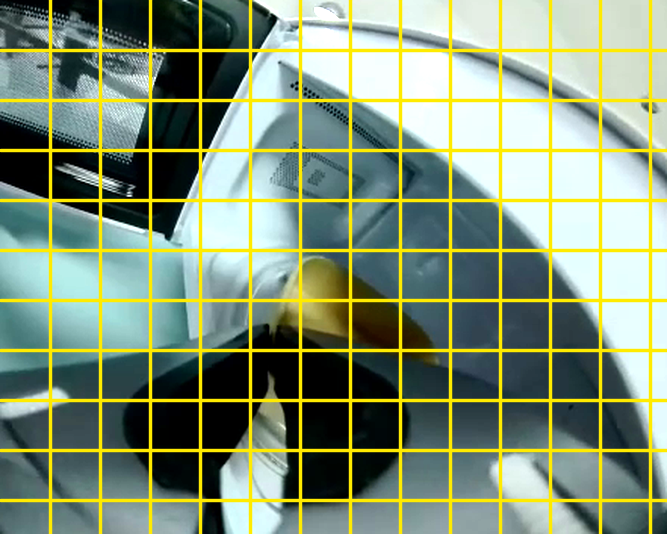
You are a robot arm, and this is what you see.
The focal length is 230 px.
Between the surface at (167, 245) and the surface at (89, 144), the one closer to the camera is the surface at (89, 144).
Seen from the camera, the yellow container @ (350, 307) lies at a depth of 20.1 cm.
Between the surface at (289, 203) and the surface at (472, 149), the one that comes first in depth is the surface at (472, 149).
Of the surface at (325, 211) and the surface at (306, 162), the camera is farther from the surface at (325, 211).
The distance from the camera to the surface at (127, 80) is 9.7 cm.
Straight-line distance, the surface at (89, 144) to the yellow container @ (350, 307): 29.0 cm.
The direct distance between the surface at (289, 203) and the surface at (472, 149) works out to 22.2 cm.
